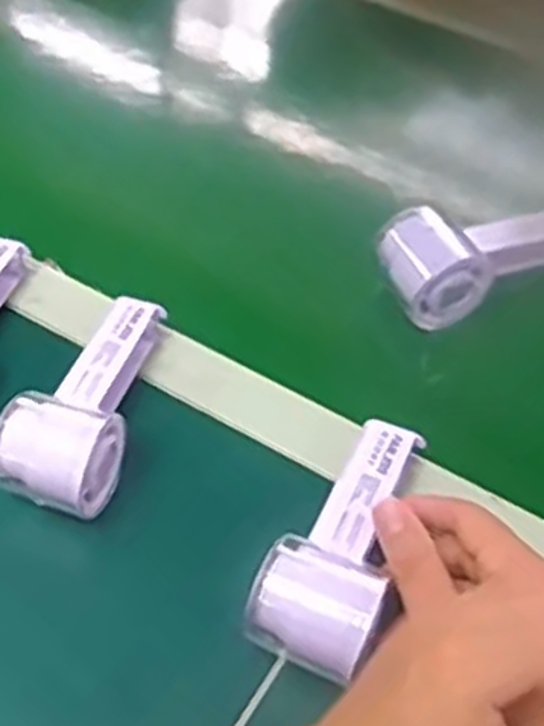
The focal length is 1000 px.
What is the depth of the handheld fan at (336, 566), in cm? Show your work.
Opposite edges: (408, 430), (292, 662)
Physical size ≈ 13.4 cm
Apparent size = √((408 − 292)² + (662 − 430)²) = 259 px
Distance from the camera = focal length × physical size ÷ apparent size = 1000 × 13.4 ÷ 259 = 51.7 cm
